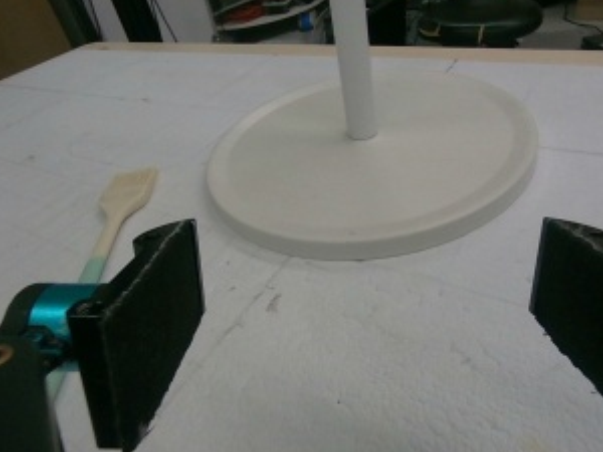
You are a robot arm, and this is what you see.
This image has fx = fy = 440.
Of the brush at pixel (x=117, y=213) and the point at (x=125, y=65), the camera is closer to the brush at pixel (x=117, y=213).
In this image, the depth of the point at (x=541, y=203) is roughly 21.4cm.
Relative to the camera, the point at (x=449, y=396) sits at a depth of 14.9cm.
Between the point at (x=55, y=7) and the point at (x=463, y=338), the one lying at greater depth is the point at (x=55, y=7).
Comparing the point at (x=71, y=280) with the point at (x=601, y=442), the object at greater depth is the point at (x=71, y=280).
